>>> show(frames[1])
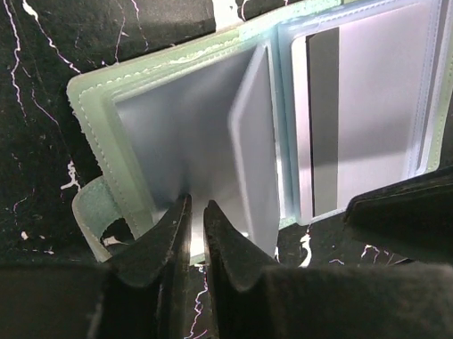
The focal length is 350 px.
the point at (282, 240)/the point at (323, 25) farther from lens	The point at (282, 240)
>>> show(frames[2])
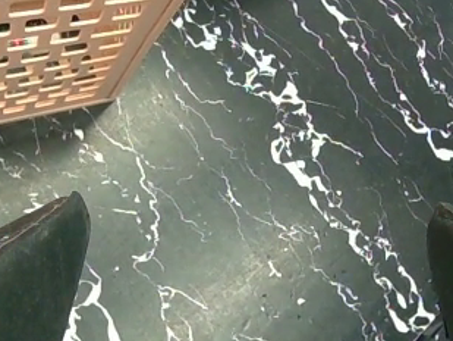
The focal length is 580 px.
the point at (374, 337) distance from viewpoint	490 millimetres
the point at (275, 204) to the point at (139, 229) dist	113 millimetres
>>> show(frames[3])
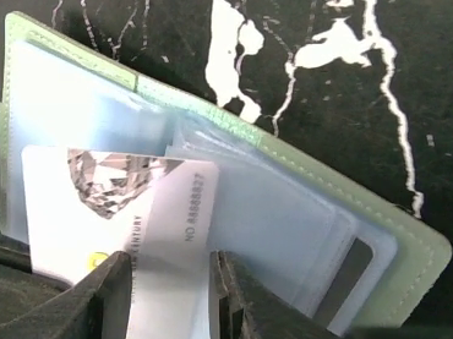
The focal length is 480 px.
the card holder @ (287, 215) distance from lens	134 millimetres
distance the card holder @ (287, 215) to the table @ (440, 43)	55 millimetres
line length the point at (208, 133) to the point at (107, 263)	48 millimetres
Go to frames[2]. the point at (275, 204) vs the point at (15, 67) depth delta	172 millimetres
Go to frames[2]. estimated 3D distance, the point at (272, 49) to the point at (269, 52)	4 millimetres
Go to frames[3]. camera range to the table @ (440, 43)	111 millimetres
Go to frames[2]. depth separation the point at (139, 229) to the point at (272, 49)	66 millimetres
